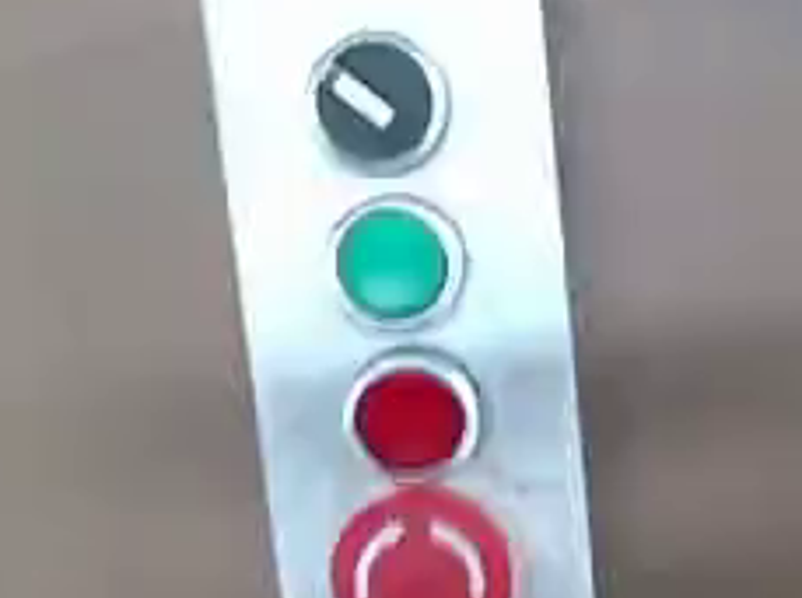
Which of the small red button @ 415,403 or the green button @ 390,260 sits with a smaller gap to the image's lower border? the small red button
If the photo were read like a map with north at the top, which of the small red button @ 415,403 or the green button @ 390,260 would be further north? the green button
